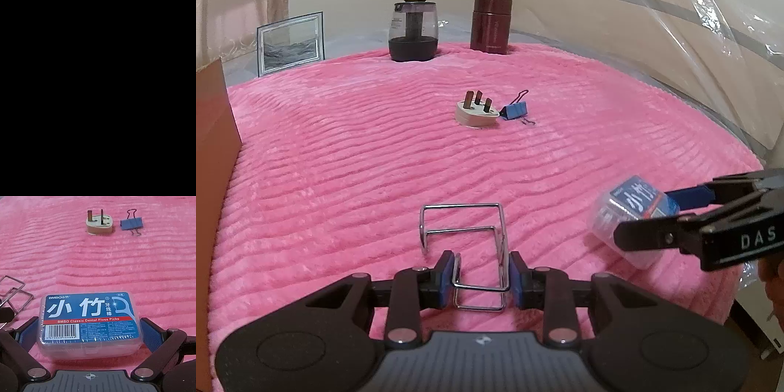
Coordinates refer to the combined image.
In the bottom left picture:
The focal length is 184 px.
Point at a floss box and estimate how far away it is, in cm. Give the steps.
Pixel: (88, 322)
Opposite edges: (38, 327), (139, 324)
Size in pixels = sqrt((139 - 38)^2 + (327 - 324)^2) = 101 px
Actual size ≈ 7.0 cm
Depth = focal length * actual size / size in pixels = 184 * 7.0 / 101 = 12.8 cm
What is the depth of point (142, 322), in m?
0.122
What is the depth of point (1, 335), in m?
0.081
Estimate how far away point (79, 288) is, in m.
0.232
